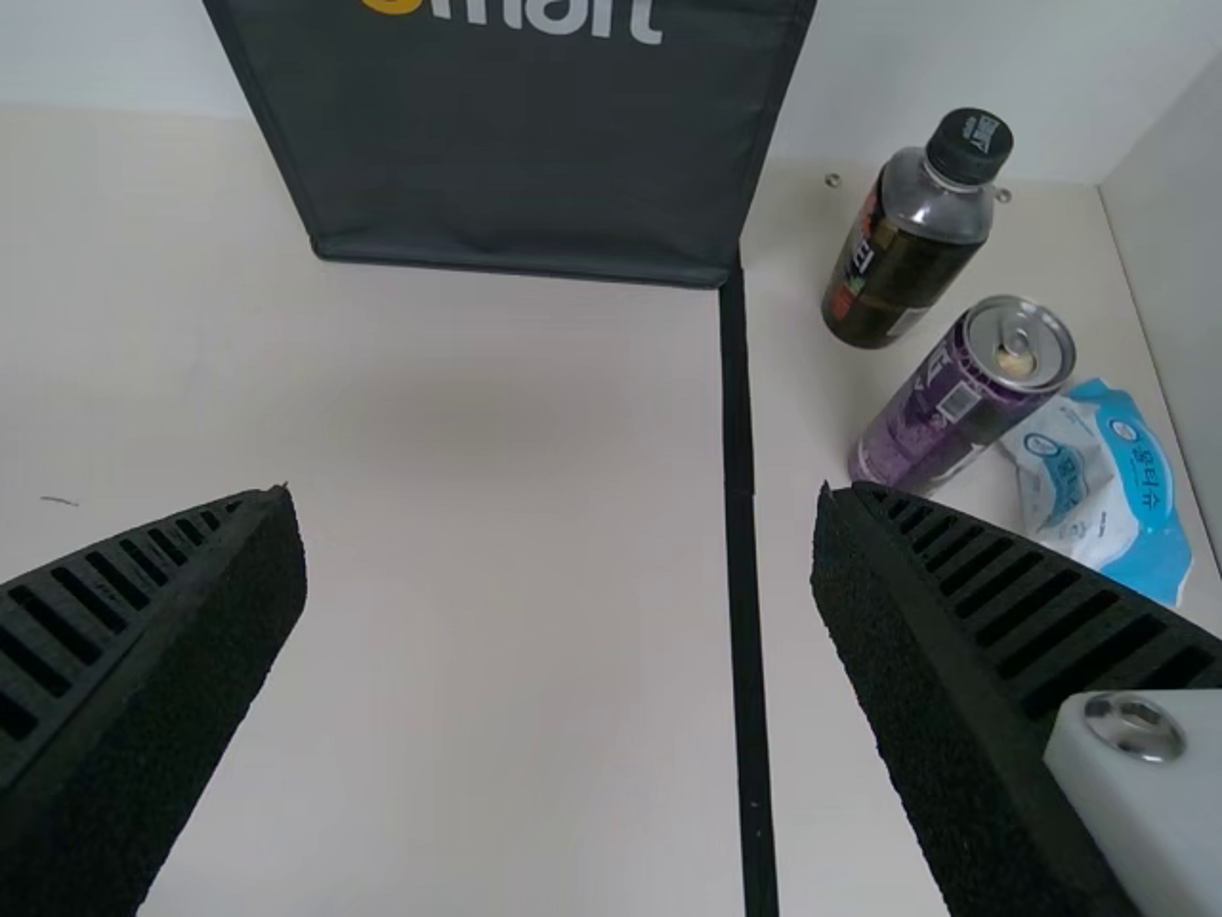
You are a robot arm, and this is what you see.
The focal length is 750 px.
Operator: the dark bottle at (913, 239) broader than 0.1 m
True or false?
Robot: false
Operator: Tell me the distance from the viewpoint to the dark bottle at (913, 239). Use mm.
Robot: 430 mm, roughly.
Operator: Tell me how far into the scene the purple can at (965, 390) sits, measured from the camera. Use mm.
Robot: Maybe 359 mm.
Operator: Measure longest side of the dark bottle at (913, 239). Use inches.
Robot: 6.4 in or so.
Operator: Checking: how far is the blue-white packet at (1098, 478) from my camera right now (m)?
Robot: The blue-white packet at (1098, 478) sits about 0.428 m away.
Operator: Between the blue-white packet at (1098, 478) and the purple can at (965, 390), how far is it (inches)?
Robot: I'd say 5.4 in.
